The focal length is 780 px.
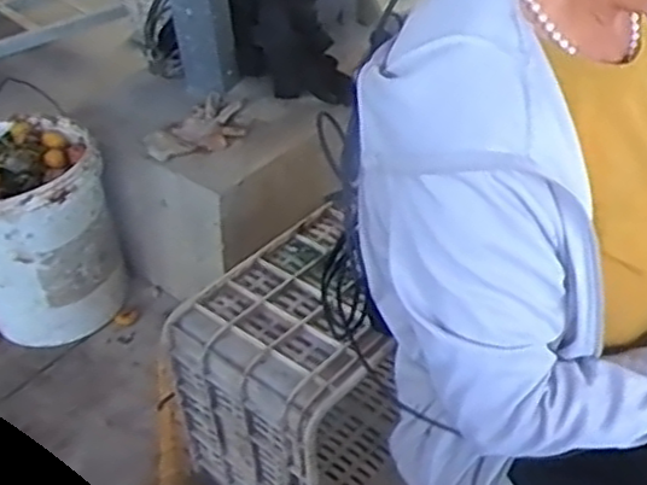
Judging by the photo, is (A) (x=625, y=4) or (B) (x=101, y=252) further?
(B) (x=101, y=252)

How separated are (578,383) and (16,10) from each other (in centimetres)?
251.5

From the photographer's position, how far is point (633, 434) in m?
0.662

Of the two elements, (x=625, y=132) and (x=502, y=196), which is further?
(x=625, y=132)

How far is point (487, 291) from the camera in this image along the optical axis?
2.067 feet

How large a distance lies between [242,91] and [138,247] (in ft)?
1.156

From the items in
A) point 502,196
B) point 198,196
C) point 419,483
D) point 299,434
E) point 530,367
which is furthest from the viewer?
point 198,196

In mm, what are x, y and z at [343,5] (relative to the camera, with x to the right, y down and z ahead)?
(41, -488, 1598)

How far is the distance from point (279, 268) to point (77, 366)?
0.564 meters

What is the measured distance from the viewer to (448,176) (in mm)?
587

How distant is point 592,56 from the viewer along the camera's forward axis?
651 mm

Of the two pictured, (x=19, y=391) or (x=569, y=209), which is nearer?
(x=569, y=209)

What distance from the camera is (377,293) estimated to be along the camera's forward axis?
30.77 inches

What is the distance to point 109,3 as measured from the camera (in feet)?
8.075

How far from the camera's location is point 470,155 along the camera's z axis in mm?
591

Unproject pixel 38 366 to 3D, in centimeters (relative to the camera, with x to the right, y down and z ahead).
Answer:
(-52.4, 22.7, 142.2)

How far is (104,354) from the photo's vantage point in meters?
1.460

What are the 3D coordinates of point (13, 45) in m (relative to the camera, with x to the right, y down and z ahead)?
(-0.900, -0.574, 2.251)

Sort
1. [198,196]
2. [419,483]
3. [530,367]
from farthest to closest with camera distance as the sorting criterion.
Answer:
1. [198,196]
2. [419,483]
3. [530,367]

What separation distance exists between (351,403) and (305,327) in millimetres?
350

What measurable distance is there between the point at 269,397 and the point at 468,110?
47.1 centimetres

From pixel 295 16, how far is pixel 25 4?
1.630 meters

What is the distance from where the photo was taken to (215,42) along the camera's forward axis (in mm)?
1401
